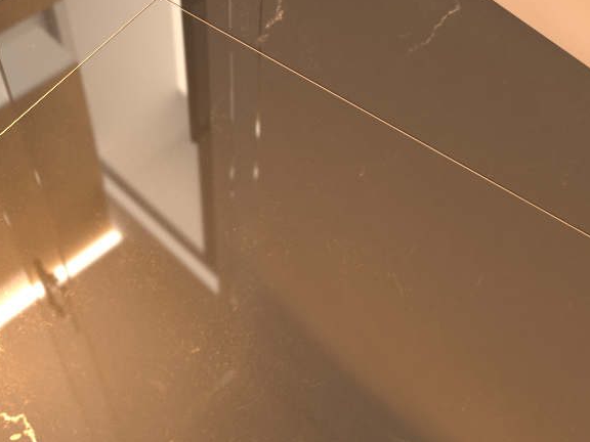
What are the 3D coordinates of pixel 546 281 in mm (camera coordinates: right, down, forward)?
(483, 117, 1719)

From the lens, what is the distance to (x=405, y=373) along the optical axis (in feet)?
5.26

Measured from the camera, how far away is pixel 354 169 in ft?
6.03

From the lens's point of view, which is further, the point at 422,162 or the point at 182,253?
the point at 422,162

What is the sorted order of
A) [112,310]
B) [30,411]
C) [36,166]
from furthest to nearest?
1. [36,166]
2. [112,310]
3. [30,411]

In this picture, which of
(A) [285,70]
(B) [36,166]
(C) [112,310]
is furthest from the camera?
(A) [285,70]

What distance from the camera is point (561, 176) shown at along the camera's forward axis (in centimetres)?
186

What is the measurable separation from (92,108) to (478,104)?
812 millimetres

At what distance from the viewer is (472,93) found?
1964 mm

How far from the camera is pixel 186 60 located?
1967mm

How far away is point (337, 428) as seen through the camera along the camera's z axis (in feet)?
5.06

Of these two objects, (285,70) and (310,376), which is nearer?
(310,376)

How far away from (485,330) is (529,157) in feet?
1.41

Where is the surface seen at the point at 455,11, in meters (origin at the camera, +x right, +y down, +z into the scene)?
(0.37, -0.49, 2.10)

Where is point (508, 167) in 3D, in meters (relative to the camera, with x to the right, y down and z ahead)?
(0.44, -0.11, 1.86)

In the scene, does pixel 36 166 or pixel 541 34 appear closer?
pixel 36 166

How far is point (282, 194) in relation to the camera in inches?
70.6

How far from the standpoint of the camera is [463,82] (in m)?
1.98

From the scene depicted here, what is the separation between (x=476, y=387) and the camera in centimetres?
159

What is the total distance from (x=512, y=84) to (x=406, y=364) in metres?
0.73

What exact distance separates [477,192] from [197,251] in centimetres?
57

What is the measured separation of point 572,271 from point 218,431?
74cm

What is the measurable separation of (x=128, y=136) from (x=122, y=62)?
0.20 m
